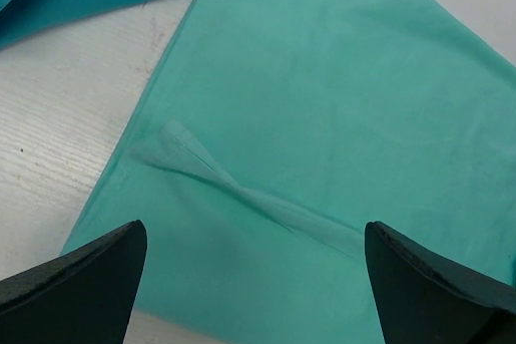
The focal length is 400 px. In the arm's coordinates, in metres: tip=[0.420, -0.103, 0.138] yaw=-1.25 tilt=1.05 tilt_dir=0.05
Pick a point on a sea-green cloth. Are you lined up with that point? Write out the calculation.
Sea-green cloth: pixel (319, 103)
Spot straight below the gripper: (189, 227)
Offset right in the image ≈ 0.097 m
Offset up in the image ≈ 0.094 m
Image right, in the arm's axes = (cos(yaw), sin(yaw)) = (cos(-1.25), sin(-1.25)) = (0.315, -0.949)
Image up, in the arm's axes = (-sin(yaw), cos(yaw)) = (0.949, 0.315)
Move = offset right * image right + offset up * image up = 0.097 * (0.315, -0.949) + 0.094 * (0.949, 0.315) = (0.120, -0.062) m
New position = tip + move = (0.420, -0.103) + (0.120, -0.062) = (0.540, -0.165) m
Distance to move = sqrt(0.120^2 + (-0.062)^2) = 0.135 m
Lined up (within 0.02 m)? 0.135 >= 0.02, so no
